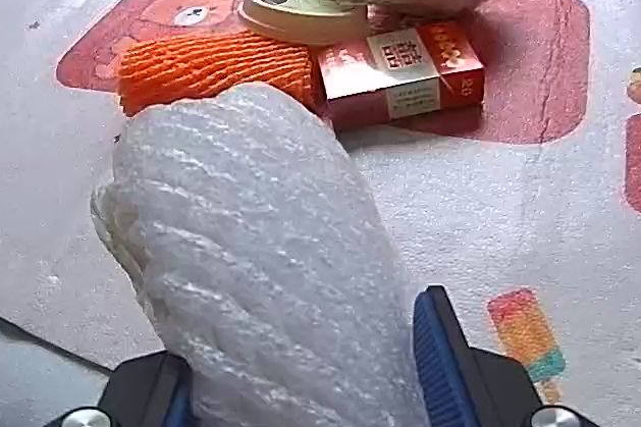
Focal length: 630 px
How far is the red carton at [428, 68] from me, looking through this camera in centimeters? 34.2 cm
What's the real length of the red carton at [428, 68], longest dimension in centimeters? 8.8 cm
